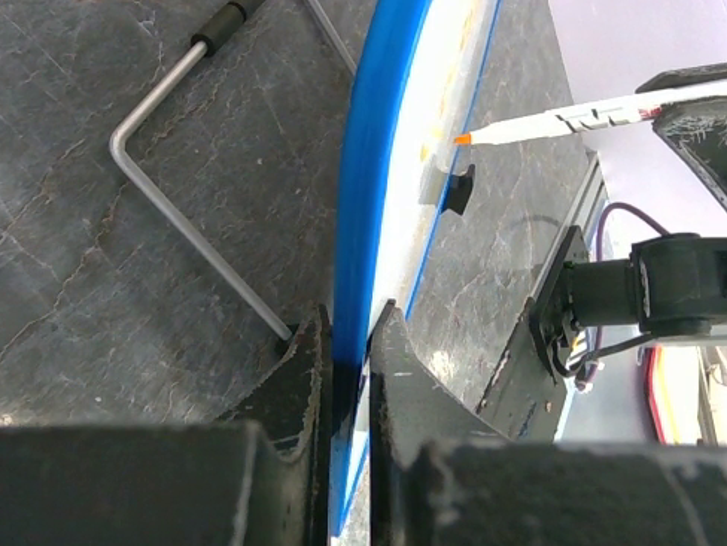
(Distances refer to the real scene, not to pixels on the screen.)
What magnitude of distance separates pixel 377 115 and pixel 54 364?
12.9 centimetres

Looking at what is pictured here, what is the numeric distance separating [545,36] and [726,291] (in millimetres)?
357

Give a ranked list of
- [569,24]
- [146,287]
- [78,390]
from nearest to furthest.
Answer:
[78,390]
[146,287]
[569,24]

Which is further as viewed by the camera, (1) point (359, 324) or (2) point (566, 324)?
(2) point (566, 324)

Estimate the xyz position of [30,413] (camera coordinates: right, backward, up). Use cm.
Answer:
(-9.3, -16.4, -3.9)

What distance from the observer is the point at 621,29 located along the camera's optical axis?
69.3 cm

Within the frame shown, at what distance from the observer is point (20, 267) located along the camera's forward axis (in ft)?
0.540

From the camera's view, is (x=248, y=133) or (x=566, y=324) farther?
(x=566, y=324)

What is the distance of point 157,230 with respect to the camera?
0.204 metres

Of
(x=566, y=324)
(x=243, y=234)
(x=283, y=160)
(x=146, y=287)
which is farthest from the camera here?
(x=566, y=324)

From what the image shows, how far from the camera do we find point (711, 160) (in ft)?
0.738

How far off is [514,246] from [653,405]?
0.514 metres

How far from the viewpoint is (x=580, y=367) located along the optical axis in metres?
0.588

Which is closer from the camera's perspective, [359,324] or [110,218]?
[359,324]

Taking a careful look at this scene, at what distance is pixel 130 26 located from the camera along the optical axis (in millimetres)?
201

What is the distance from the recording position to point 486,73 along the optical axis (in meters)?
0.486

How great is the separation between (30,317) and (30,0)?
96 millimetres

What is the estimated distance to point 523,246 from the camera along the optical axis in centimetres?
51.6

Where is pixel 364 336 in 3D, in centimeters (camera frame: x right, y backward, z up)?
(0.0, -12.1, -1.3)

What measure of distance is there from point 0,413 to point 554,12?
2.440 ft

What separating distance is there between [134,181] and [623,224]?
0.791 meters

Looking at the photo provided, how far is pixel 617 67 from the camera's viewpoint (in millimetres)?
717

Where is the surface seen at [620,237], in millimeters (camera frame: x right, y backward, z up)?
(376, -851, 52)
